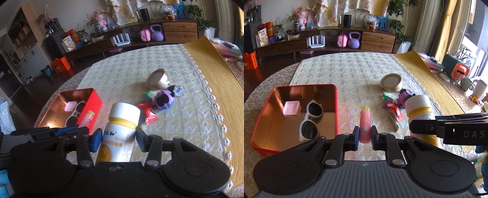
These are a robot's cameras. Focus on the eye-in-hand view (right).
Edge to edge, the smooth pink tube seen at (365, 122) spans 0.015 metres.
